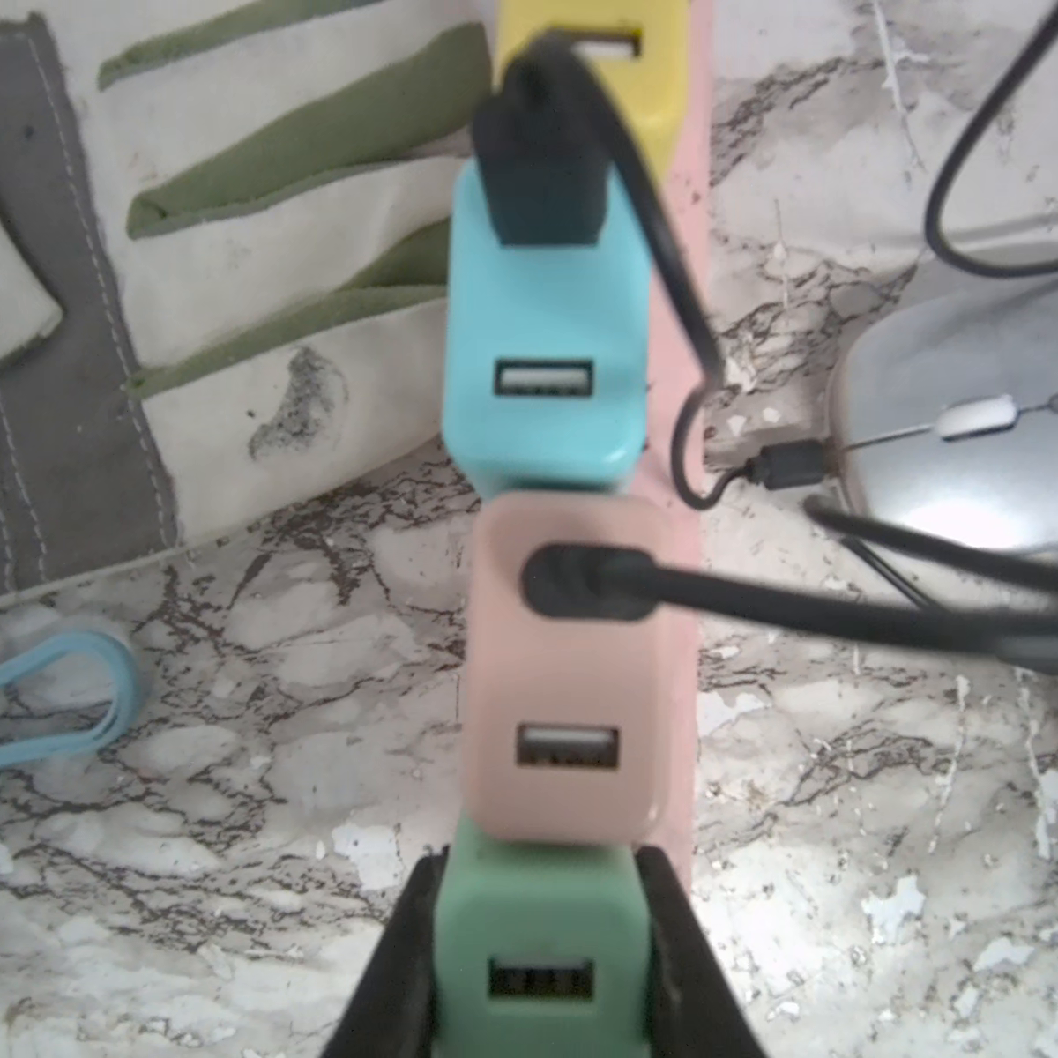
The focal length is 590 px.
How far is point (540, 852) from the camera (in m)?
0.07
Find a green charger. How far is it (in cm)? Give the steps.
Pixel: (541, 912)
Endpoints: (434, 936), (651, 936)
Size in pixels = 651 - 434 = 217 px
Real size ≈ 2.5 cm
Distance = focal length * real size / size in pixels = 590 * 2.5 / 217 = 6.8 cm
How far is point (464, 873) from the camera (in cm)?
7.0
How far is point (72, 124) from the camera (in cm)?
14.3
